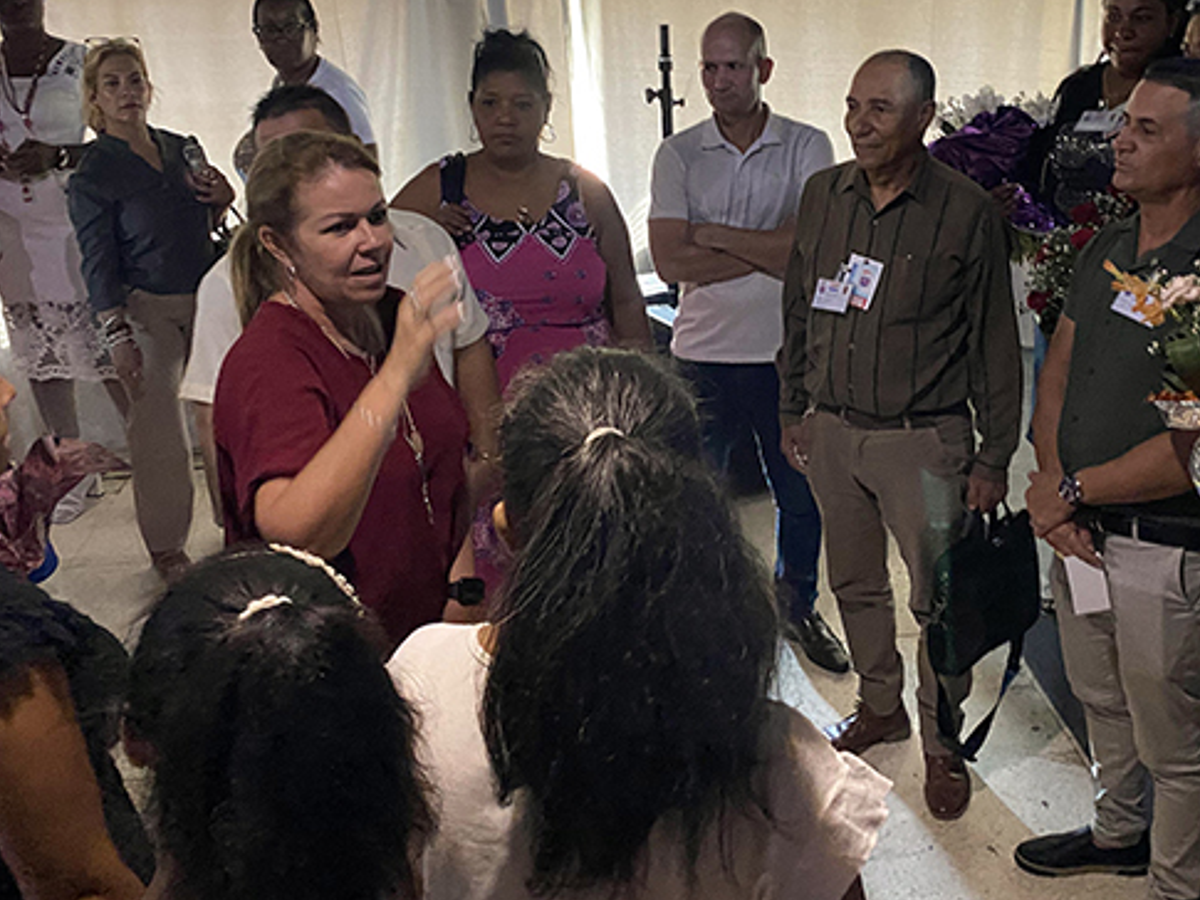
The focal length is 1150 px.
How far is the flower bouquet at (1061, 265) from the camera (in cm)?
265.0
